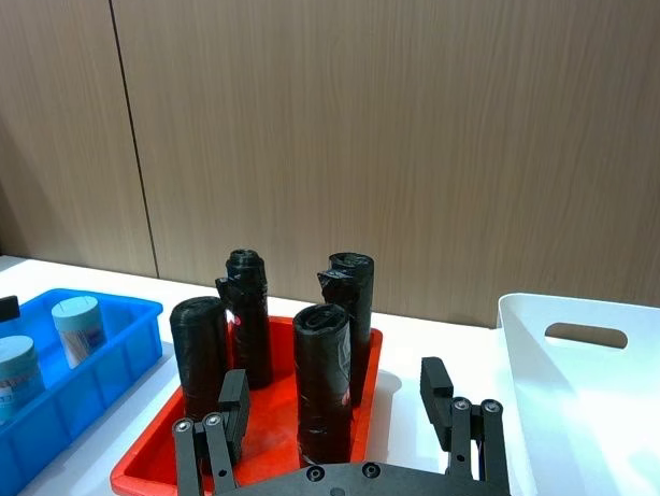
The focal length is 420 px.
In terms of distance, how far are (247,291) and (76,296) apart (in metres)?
0.277

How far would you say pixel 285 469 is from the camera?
389 mm

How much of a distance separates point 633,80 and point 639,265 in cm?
21.8

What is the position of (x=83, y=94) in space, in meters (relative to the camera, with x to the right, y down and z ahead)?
(-0.395, -0.246, 0.665)

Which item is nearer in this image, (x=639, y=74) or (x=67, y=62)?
(x=639, y=74)

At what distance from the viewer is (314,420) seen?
34.5 centimetres

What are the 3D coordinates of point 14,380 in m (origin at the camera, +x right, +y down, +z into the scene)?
(-0.305, 0.128, 0.402)

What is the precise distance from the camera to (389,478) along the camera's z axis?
10.6cm

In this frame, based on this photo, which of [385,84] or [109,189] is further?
[109,189]

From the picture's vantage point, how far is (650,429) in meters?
0.428

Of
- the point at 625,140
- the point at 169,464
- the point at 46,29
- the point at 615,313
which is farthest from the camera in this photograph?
the point at 46,29

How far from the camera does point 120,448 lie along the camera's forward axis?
0.411 meters

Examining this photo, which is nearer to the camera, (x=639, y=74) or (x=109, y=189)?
(x=639, y=74)

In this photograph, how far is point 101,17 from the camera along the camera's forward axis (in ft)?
1.996

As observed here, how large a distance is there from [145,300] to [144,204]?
234 millimetres

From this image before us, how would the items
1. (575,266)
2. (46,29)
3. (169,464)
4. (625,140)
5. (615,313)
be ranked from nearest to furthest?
(169,464), (615,313), (625,140), (575,266), (46,29)

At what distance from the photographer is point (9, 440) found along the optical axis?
34.5 centimetres

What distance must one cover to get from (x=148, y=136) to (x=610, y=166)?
638mm

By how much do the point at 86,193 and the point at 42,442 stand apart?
1.581ft

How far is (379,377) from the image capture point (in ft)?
1.686

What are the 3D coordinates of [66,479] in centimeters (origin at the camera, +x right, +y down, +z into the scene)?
(-23.8, 20.8, 37.6)

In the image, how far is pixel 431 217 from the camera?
1.887 ft

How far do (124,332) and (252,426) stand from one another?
0.585 ft
